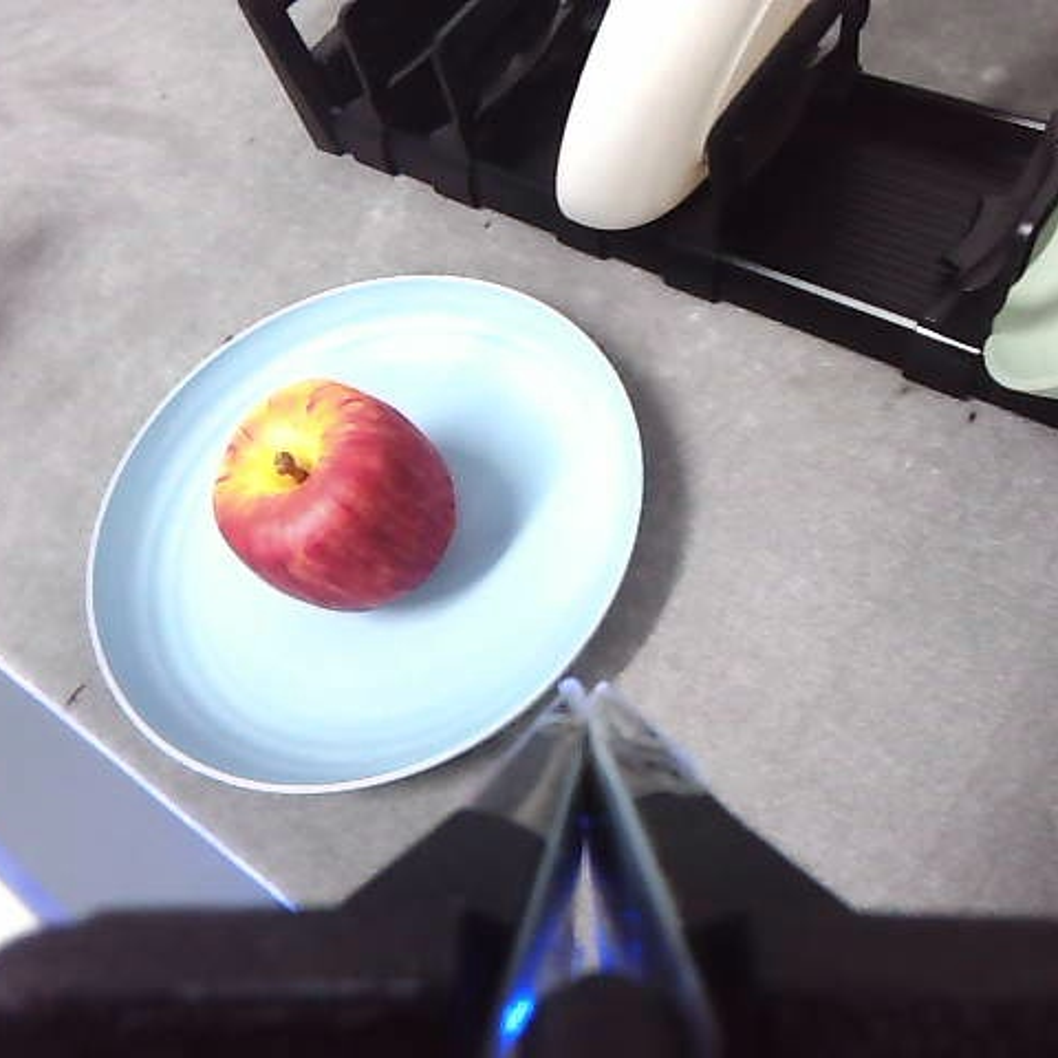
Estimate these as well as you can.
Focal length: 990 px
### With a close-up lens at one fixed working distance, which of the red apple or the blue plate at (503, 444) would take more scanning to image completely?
the blue plate

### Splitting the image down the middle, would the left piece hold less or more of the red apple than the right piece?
more

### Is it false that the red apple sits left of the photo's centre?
no

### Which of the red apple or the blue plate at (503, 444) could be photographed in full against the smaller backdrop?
the red apple

